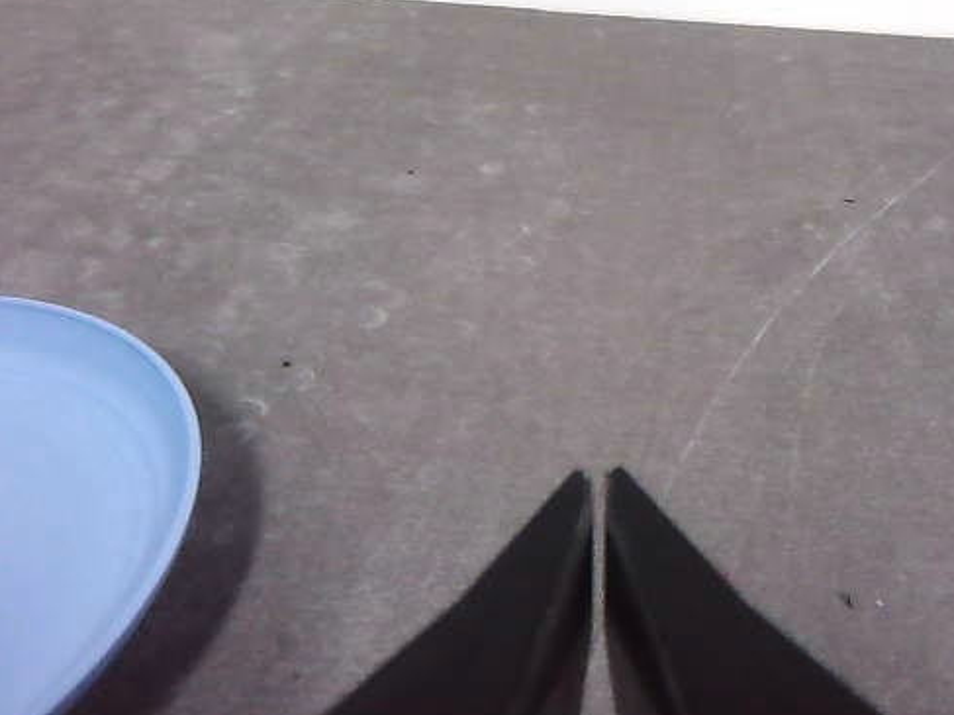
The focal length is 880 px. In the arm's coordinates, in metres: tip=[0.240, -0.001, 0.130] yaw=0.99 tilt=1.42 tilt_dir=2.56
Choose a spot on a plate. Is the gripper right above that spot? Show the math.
Plate: at (75, 431)
Going straight down, the gripper lands: below the image
Offset right in the image ≈ -0.166 m
Offset up in the image ≈ 0.133 m
Image right, in the arm's axes = (cos(yaw), sin(yaw)) = (cos(0.99), sin(0.99)) = (0.549, 0.836)
Image up, in the arm's axes = (-sin(yaw), cos(yaw)) = (-0.836, 0.549)
Move = offset right × image right + offset up × image up = -0.166 × (0.549, 0.836) + 0.133 × (-0.836, 0.549) = (-0.202, -0.066) m
New position = tip + move = (0.240, -0.001) + (-0.202, -0.066) = (0.038, -0.067) m
Length of the move = √((-0.202)² + (-0.066)²) = 0.213 m
Lined up (within 0.02 m)? 0.213 ≥ 0.02, so no
